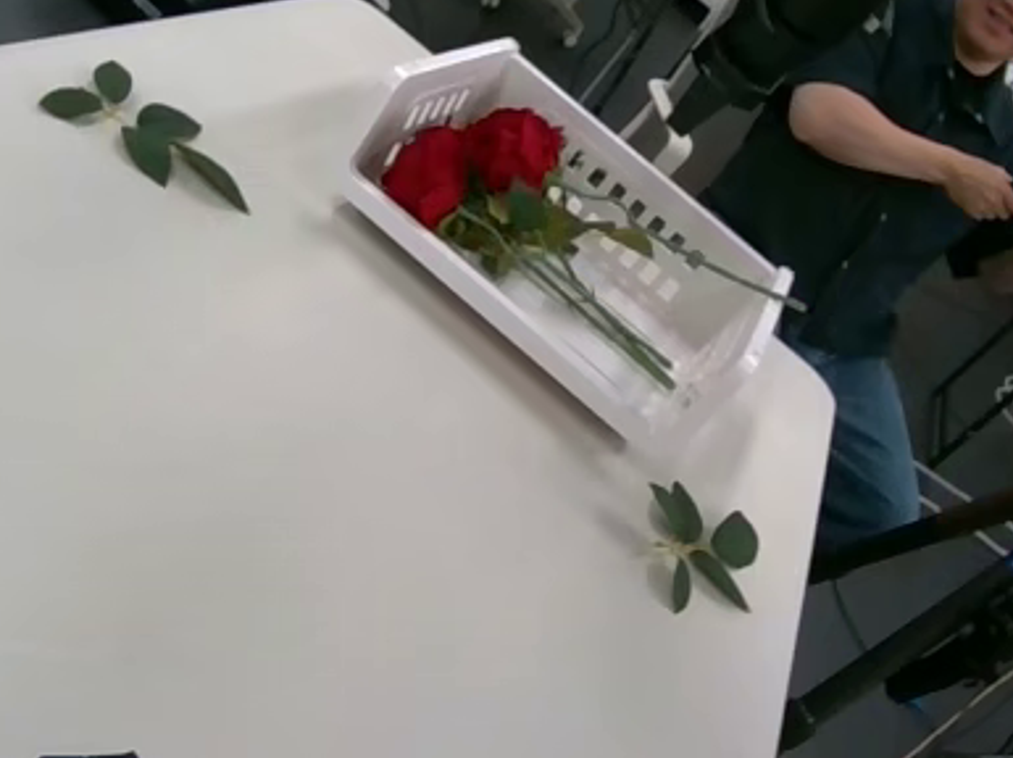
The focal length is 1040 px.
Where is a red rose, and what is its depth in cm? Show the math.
Pixel: (430, 175)
Endpoints: (405, 144), (461, 199)
Apparent span = sqrt((461 - 405)**2 + (199 - 144)**2) = 78 px
Real span ~ 6.7 cm
Distance = focal length * real span / apparent span = 1040 * 6.7 / 78 = 89.3 cm
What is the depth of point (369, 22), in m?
1.174
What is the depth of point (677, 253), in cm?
101.0
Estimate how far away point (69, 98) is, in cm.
74.1
